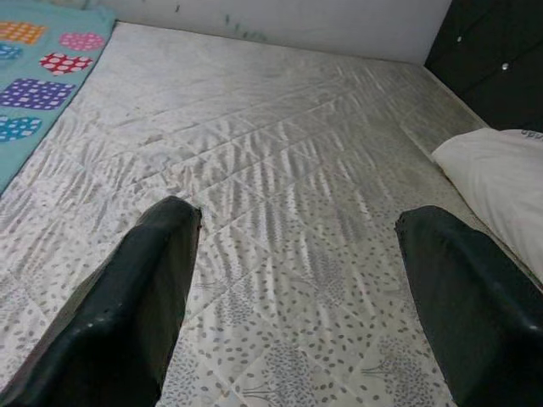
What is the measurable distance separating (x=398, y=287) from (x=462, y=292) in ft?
1.71

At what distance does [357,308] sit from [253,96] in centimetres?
65.2

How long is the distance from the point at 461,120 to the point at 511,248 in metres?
0.55

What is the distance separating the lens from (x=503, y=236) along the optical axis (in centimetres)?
67.7

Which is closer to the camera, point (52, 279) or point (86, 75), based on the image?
point (52, 279)

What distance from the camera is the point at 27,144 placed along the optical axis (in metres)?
0.64

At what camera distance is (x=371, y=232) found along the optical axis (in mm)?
633

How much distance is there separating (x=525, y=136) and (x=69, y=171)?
0.93m

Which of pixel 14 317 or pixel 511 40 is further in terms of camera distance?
pixel 511 40

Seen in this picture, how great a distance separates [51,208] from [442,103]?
3.757ft

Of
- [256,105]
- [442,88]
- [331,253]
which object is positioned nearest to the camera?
[331,253]

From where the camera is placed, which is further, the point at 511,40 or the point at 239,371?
the point at 511,40

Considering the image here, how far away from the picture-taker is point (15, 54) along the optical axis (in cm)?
86.9

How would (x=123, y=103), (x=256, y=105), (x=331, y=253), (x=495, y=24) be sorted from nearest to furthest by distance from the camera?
1. (x=331, y=253)
2. (x=123, y=103)
3. (x=256, y=105)
4. (x=495, y=24)

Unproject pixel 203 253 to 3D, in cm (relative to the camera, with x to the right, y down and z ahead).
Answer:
(-10.4, 7.8, 53.0)

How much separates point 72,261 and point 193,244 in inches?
18.43

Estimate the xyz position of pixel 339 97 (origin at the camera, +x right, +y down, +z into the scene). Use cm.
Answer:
(20.6, -31.5, 104.3)

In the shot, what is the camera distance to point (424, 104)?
1.12 metres

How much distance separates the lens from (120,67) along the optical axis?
0.94m

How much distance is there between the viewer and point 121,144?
0.69 metres

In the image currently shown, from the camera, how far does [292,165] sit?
74.0 cm

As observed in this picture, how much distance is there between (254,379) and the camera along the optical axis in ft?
1.34

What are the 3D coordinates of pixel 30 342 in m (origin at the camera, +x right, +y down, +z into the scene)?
(-0.274, 0.159, 0.395)
